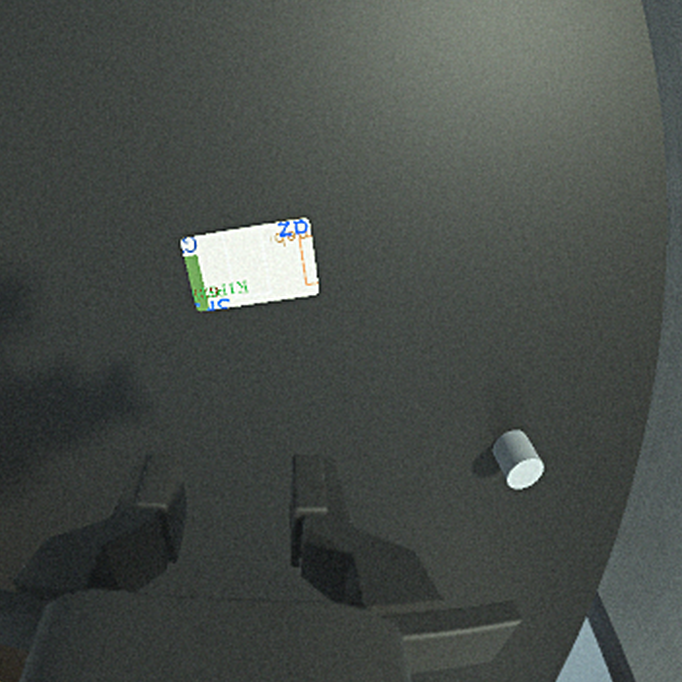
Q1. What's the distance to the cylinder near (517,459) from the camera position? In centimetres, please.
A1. 38.0 cm

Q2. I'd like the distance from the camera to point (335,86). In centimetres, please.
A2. 26.8 cm

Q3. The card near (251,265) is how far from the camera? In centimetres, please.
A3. 31.5 cm

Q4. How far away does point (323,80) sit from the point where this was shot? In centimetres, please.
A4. 26.6 cm

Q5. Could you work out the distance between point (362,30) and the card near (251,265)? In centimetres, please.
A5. 17.0 cm

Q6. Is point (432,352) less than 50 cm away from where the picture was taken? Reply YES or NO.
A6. YES

